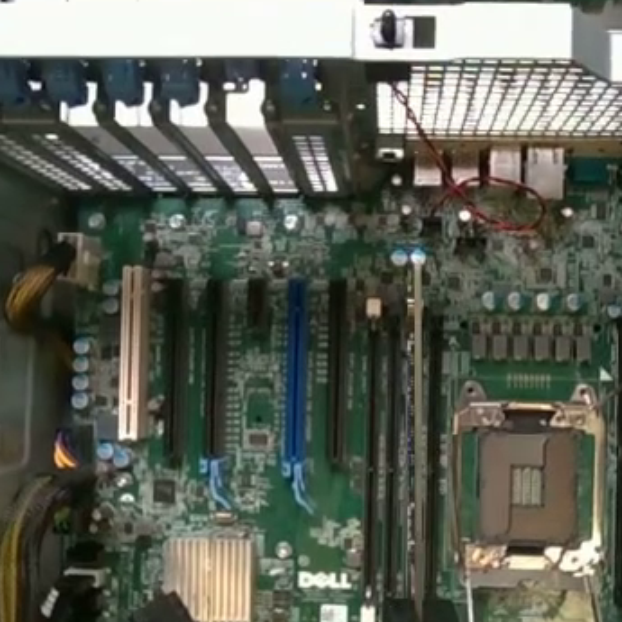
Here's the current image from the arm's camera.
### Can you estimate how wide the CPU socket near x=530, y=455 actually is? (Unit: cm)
approximately 7.6 cm

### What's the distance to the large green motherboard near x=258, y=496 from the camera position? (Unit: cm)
approximately 36.0 cm

